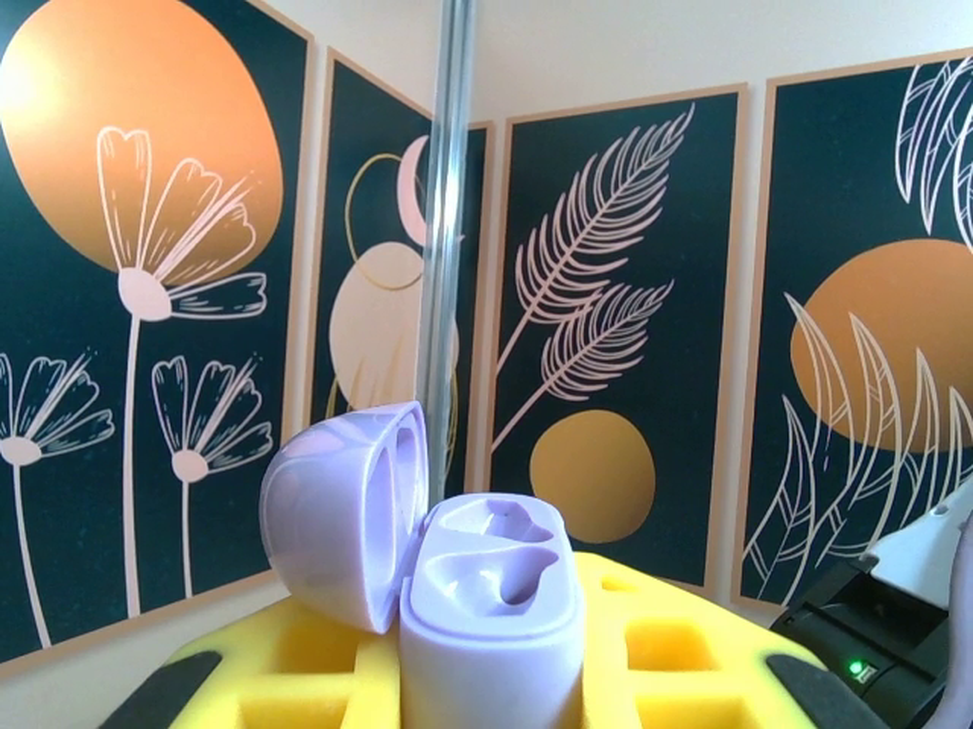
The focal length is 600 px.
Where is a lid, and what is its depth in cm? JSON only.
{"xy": [345, 486], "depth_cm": 7.1}
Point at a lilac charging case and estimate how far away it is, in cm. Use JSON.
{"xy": [475, 576], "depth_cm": 8.0}
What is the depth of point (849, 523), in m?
0.664
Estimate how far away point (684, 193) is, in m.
0.756
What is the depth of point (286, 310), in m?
0.686
